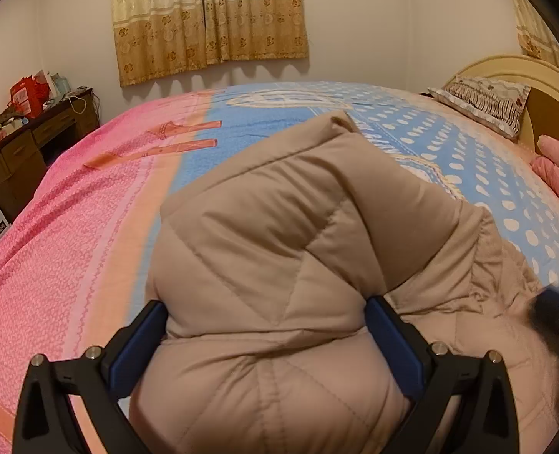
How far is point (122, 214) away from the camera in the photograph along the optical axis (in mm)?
237

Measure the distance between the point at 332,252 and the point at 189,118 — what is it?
22.84 inches

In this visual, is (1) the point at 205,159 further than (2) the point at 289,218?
Yes

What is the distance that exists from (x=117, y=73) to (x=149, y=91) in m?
0.343

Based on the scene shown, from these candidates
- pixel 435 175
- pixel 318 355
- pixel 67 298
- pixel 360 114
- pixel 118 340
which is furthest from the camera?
pixel 360 114

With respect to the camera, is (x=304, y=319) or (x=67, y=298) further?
(x=67, y=298)

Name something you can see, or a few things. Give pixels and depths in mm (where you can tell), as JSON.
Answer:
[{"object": "cluttered brown desk", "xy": [28, 153]}, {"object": "curtain", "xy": [209, 22]}, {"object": "headboard", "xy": [539, 88]}, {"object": "beige quilted puffer jacket", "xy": [271, 222], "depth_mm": 102}, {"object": "patterned pillow", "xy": [490, 99]}]

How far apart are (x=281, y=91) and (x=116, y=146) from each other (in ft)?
1.980

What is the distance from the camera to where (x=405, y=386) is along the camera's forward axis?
0.063m

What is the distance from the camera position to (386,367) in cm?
7.9

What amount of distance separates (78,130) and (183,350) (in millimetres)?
1938

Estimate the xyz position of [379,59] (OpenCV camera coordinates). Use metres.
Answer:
(0.843, -1.361, 1.441)

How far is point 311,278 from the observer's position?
10.2cm

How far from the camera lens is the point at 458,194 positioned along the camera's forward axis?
285 millimetres

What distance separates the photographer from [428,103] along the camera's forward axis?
2.699 ft

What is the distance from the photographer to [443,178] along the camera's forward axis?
0.317 meters

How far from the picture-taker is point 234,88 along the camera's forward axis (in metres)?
0.851

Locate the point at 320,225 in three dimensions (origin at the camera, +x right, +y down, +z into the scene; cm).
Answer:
(1.9, -0.1, 10.7)
